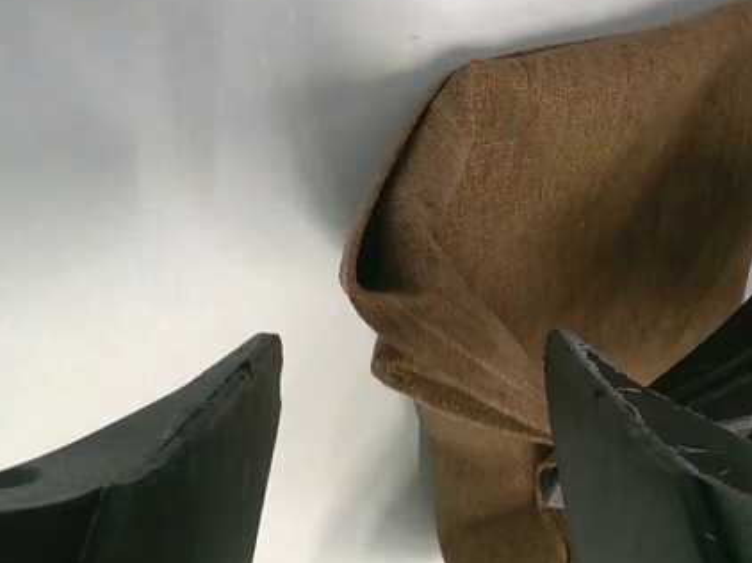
With 6 cm more along my pointing direction, would I still be short of the cloth at pixel (x=592, y=205)?
Answer: Yes
Does the cloth at pixel (x=592, y=205) lie on the left-hand or right-hand side of the gripper?
Answer: right
